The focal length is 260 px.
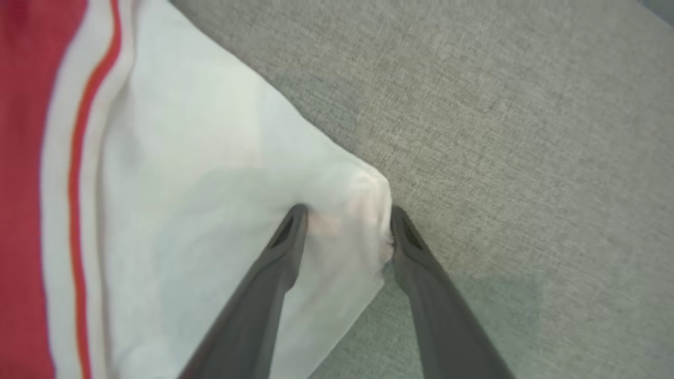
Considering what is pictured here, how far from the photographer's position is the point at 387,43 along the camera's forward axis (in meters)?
0.09

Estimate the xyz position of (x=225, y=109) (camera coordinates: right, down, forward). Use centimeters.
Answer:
(-4.1, -2.9, 9.5)

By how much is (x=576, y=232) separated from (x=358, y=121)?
0.09 metres

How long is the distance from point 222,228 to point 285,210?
25 mm

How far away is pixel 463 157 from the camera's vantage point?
0.316 feet

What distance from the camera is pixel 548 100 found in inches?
3.67

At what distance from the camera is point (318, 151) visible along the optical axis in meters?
0.10

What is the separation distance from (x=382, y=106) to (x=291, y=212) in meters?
0.05

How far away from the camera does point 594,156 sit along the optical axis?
0.310 ft

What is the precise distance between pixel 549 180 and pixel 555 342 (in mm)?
68

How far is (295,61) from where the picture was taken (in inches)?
3.67

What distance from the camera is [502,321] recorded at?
0.323 feet

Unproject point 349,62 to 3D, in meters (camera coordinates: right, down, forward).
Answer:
(0.005, -0.045, 0.093)

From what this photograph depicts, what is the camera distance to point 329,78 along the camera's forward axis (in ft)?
0.31

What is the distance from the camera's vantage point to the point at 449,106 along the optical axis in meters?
0.09

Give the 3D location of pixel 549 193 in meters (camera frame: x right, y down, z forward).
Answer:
(0.081, 0.002, 0.096)

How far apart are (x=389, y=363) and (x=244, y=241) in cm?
7.6

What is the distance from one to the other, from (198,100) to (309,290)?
83mm
